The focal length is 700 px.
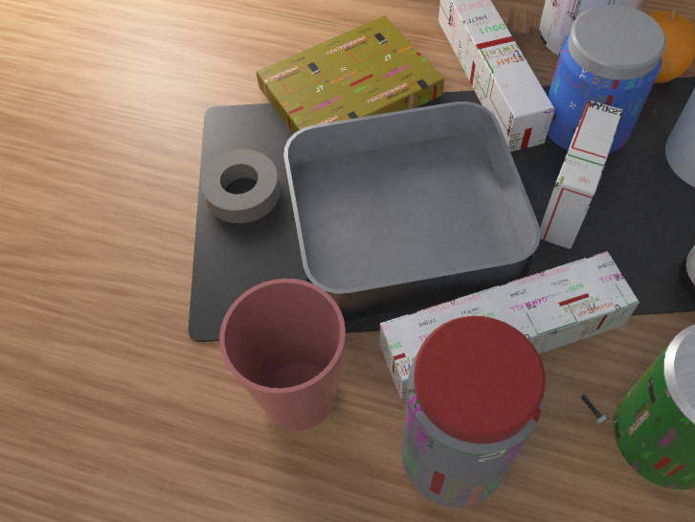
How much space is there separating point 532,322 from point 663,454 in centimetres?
11.7

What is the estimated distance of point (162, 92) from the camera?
67.3 centimetres

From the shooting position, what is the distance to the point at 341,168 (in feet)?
2.00

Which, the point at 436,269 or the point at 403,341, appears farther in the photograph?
the point at 436,269

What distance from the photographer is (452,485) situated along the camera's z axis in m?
0.41

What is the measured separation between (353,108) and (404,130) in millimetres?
51

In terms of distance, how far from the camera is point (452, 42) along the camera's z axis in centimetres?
68.1

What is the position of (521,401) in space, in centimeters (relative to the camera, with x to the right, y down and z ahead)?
(8.6, 6.9, 34.5)

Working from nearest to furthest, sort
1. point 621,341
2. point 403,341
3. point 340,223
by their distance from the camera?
point 403,341, point 621,341, point 340,223

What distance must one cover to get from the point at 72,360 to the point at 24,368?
36 mm

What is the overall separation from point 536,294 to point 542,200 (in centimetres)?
11.9

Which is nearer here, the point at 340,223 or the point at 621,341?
the point at 621,341

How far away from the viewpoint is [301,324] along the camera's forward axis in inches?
18.73

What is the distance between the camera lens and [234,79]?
26.71 inches

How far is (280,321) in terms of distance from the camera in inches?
18.59

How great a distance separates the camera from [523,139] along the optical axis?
0.60m

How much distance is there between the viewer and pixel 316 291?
17.14 inches

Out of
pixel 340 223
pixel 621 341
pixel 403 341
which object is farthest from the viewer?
pixel 340 223

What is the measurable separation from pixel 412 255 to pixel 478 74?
191 millimetres

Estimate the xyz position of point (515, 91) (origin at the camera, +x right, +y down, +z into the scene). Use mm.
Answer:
(142, -143, 592)

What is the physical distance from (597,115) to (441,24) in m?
0.23

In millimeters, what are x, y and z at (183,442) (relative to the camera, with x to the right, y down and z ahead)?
(-116, 128, 495)
